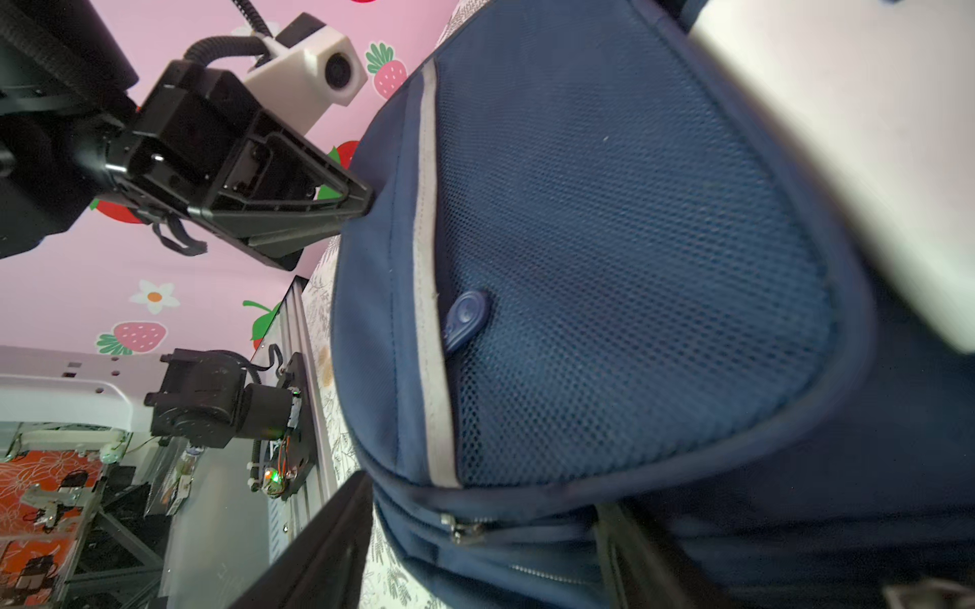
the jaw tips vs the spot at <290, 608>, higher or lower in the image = higher
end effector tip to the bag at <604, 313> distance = 57 mm
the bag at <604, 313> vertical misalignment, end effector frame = up: 47 mm
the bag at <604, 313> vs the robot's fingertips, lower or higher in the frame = higher
